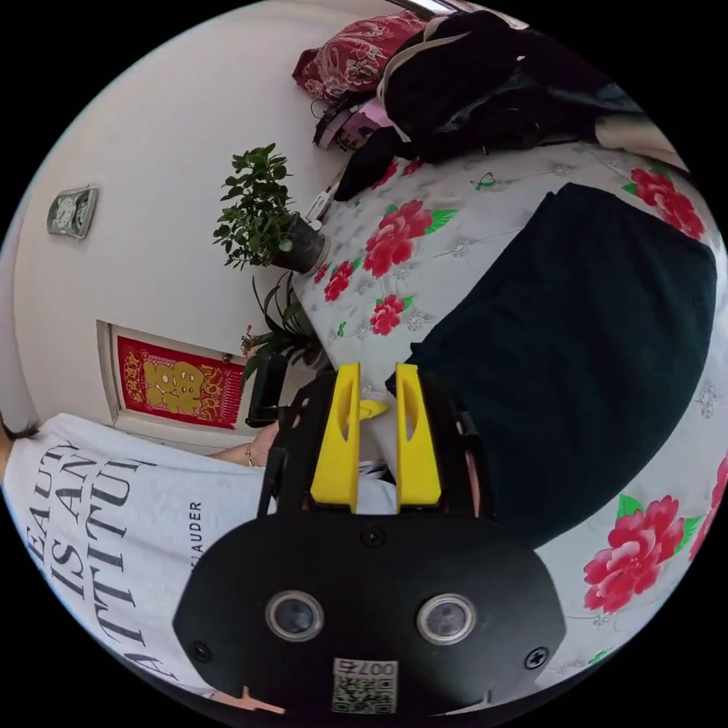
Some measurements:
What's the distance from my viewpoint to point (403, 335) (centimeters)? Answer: About 41.7 cm from the camera.
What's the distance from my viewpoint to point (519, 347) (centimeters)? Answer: About 23.0 cm from the camera.
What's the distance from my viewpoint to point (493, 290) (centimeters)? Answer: About 26.6 cm from the camera.
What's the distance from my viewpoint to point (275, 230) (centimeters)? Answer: About 60.5 cm from the camera.
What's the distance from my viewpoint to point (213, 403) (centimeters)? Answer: About 175.2 cm from the camera.
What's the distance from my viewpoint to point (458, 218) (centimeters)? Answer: About 35.5 cm from the camera.
